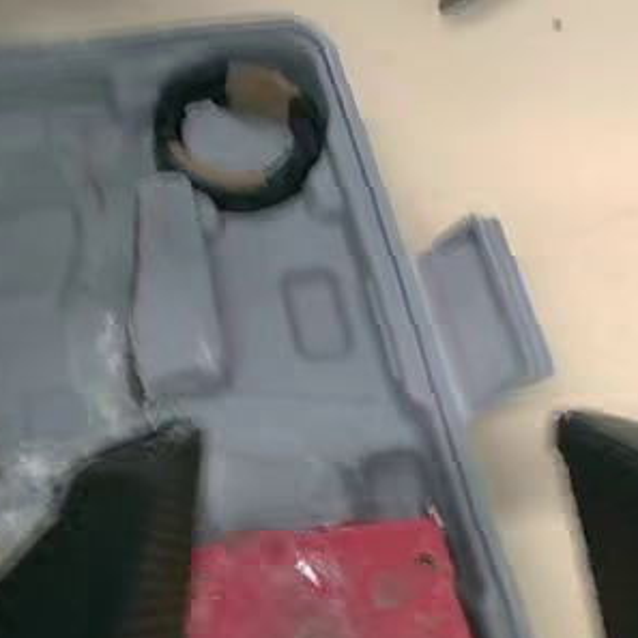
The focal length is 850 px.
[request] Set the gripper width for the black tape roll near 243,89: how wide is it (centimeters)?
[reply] 4.4 centimeters
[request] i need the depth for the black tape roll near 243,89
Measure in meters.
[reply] 0.222 meters
